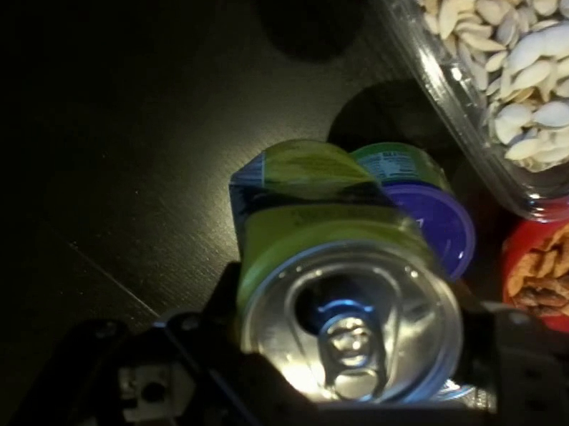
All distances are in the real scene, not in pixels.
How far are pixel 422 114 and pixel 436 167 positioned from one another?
1.40 inches

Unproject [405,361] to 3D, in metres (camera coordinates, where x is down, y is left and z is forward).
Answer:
(0.039, -0.031, 0.142)

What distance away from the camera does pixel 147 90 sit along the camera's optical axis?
0.333 meters

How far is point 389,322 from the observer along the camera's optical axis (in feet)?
0.461

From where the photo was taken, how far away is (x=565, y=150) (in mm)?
297

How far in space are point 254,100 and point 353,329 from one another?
22.6 centimetres

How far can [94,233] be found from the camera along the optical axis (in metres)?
0.393

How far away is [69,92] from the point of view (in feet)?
1.098

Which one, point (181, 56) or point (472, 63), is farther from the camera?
point (181, 56)

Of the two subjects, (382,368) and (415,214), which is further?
(415,214)

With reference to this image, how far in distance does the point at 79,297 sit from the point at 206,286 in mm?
331

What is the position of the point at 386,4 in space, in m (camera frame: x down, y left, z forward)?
(-0.097, -0.047, 0.254)

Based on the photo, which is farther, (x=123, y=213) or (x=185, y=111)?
(x=123, y=213)

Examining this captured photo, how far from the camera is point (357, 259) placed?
0.136m

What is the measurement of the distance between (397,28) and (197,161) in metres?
0.161

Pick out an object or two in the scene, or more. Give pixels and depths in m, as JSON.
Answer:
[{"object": "tub", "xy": [434, 73], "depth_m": 0.268}, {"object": "can", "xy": [346, 272], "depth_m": 0.137}]

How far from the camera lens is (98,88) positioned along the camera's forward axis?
1.093 ft

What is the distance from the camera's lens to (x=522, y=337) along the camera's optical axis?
12.0cm
